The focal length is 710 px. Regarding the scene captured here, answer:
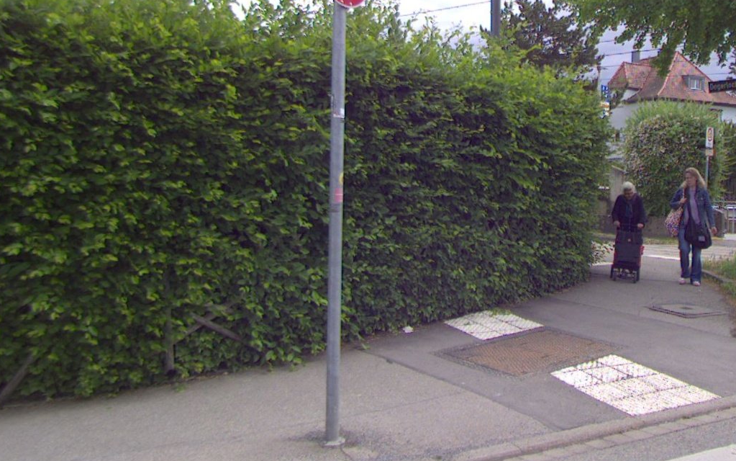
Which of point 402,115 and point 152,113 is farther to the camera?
point 402,115

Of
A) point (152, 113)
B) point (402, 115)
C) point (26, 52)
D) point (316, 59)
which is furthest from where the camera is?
point (402, 115)

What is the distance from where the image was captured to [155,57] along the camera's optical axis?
5002mm

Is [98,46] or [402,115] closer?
[98,46]

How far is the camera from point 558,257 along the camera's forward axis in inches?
344

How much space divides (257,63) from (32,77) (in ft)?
5.13

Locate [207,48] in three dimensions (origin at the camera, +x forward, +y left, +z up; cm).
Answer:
(540, 118, 130)

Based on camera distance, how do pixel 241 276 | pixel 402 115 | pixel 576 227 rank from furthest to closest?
pixel 576 227 → pixel 402 115 → pixel 241 276

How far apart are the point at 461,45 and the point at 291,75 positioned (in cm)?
277

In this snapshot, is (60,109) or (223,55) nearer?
(60,109)

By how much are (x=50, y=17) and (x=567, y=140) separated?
5856mm

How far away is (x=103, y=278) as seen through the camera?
197 inches

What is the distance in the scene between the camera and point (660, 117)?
19.6m

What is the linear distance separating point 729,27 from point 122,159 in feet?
29.2

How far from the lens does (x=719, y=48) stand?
9830 millimetres

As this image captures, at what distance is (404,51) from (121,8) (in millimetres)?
2509

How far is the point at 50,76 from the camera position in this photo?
4821 millimetres

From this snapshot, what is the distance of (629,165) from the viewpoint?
2048 centimetres

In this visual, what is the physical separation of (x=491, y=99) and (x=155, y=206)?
141 inches

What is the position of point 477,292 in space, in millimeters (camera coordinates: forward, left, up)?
(7628, -1186, -638)

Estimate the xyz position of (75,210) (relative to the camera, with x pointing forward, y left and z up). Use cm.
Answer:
(491, 189, 14)

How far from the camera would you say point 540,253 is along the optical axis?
28.1ft

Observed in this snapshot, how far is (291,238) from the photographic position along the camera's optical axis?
5.89 meters
